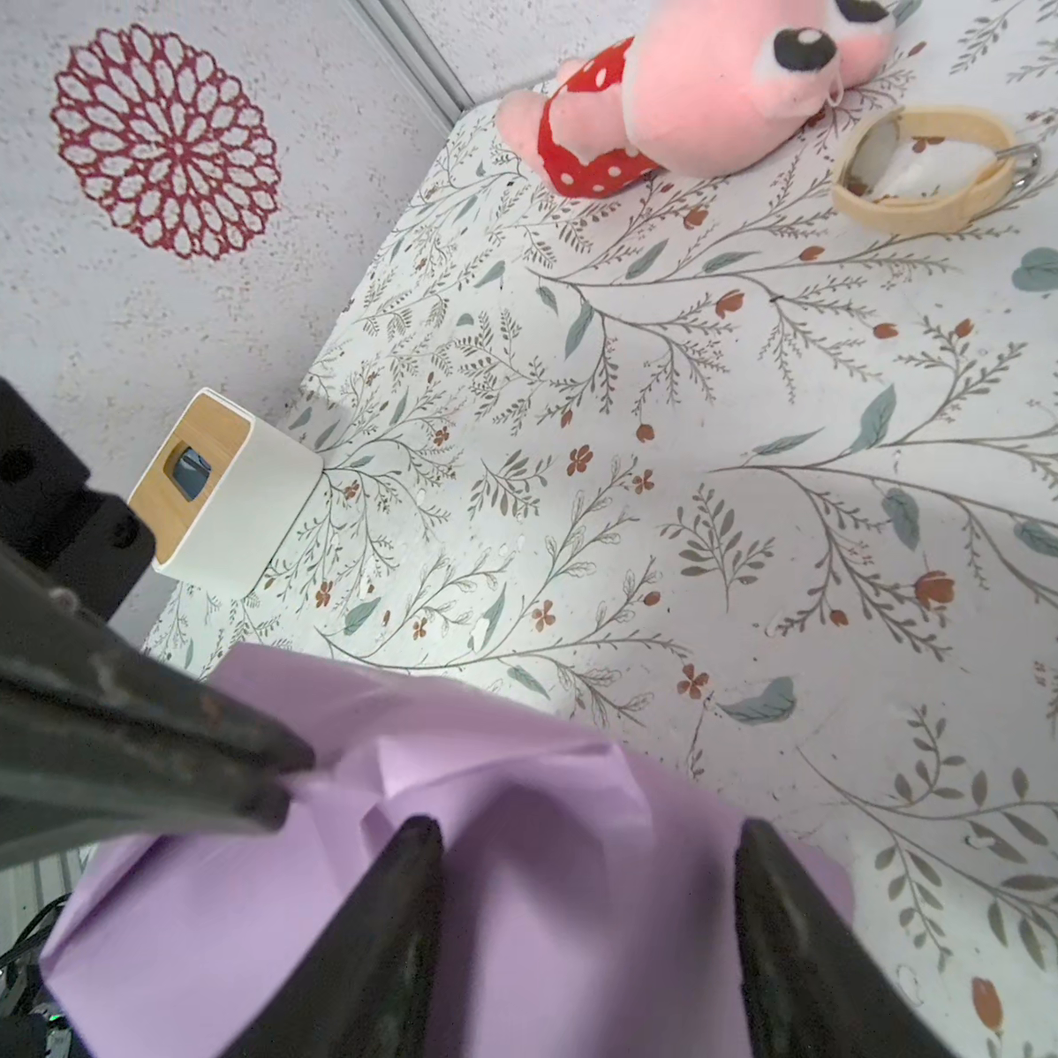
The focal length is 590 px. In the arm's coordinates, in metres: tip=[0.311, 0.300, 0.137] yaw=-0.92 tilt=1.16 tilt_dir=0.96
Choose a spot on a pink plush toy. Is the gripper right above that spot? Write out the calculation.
Pink plush toy: at (692, 96)
Going straight down, the gripper lands at: (584, 851)
Offset right in the image: about 0.030 m
Offset up in the image: about 0.298 m
Image right, in the arm's axes = (cos(yaw), sin(yaw)) = (cos(-0.92), sin(-0.92)) = (0.606, -0.796)
Image up, in the arm's axes = (-sin(yaw), cos(yaw)) = (0.796, 0.606)
Move = offset right * image right + offset up * image up = 0.030 * (0.606, -0.796) + 0.298 * (0.796, 0.606) = (0.255, 0.157) m
Target = tip + move = (0.311, 0.300) + (0.255, 0.157) = (0.566, 0.457) m
Distance to move = sqrt(0.255^2 + 0.157^2) = 0.299 m
Lined up (within 0.02 m)? 0.299 >= 0.02, so no
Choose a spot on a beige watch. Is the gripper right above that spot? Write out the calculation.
Beige watch: at (940, 214)
Going straight down, the gripper lands at: (584, 851)
Offset right in the image: about 0.102 m
Offset up in the image: about 0.209 m
Image right, in the arm's axes = (cos(yaw), sin(yaw)) = (cos(-0.92), sin(-0.92)) = (0.606, -0.796)
Image up, in the arm's axes = (-sin(yaw), cos(yaw)) = (0.796, 0.606)
Move = offset right * image right + offset up * image up = 0.102 * (0.606, -0.796) + 0.209 * (0.796, 0.606) = (0.228, 0.045) m
Target = tip + move = (0.311, 0.300) + (0.228, 0.045) = (0.539, 0.345) m
Distance to move = sqrt(0.228^2 + 0.045^2) = 0.232 m
Lined up (within 0.02 m)? 0.232 >= 0.02, so no
